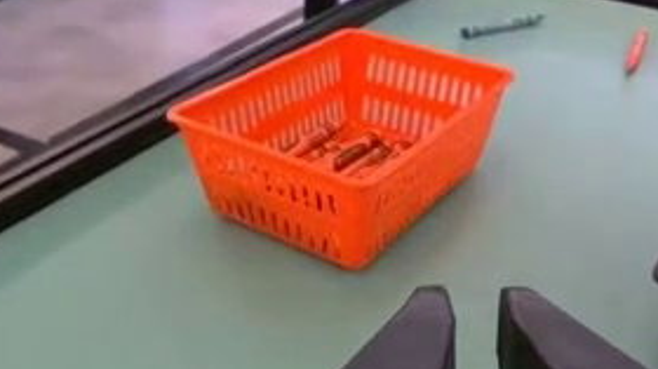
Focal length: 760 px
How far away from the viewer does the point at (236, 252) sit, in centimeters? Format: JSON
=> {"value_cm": 37.0}
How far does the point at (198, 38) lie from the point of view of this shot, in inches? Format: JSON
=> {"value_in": 104.4}
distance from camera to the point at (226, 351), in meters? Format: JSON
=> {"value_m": 0.311}
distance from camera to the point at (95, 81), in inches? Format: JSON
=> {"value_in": 92.0}
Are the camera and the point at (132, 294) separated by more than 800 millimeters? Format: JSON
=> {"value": false}
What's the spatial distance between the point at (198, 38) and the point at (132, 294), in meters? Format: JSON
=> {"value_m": 2.396}
